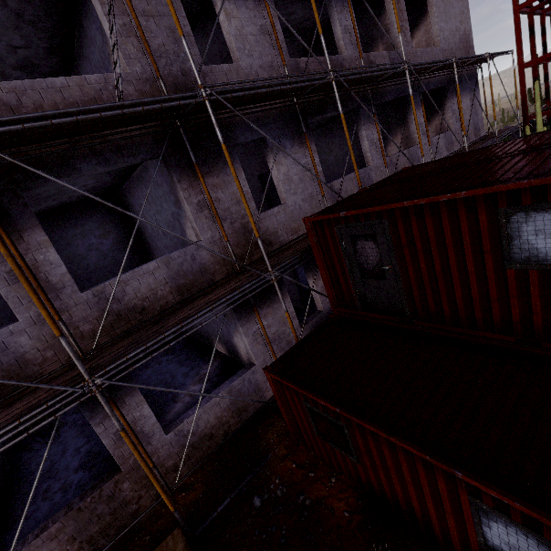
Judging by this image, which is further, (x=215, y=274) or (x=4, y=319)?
(x=4, y=319)

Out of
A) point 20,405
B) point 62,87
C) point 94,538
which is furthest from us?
point 94,538

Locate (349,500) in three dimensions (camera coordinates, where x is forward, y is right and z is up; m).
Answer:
(5.47, 1.38, -4.18)

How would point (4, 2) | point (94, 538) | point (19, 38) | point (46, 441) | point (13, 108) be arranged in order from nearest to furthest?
1. point (13, 108)
2. point (94, 538)
3. point (4, 2)
4. point (19, 38)
5. point (46, 441)

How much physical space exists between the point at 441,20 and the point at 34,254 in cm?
2034

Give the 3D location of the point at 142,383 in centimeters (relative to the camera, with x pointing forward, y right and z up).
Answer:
(1224, -555, -451)

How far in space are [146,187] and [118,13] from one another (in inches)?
189

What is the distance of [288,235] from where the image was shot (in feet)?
30.5

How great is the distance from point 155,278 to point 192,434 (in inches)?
165

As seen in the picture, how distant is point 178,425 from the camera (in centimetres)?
744

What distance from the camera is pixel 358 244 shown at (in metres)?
6.18

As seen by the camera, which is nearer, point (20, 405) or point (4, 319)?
point (20, 405)

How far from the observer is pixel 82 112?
4.69 m

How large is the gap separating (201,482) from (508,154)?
392 inches

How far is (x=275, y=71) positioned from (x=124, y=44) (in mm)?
4218

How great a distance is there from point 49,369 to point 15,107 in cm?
500

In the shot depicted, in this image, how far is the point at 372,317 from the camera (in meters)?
6.87

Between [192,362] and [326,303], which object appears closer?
[326,303]

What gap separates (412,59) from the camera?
13258mm

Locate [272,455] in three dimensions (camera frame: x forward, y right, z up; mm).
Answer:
(6972, -76, -4273)

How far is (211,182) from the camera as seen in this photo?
7666 millimetres

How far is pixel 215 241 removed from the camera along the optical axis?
7.81 m

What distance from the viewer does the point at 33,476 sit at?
917 centimetres
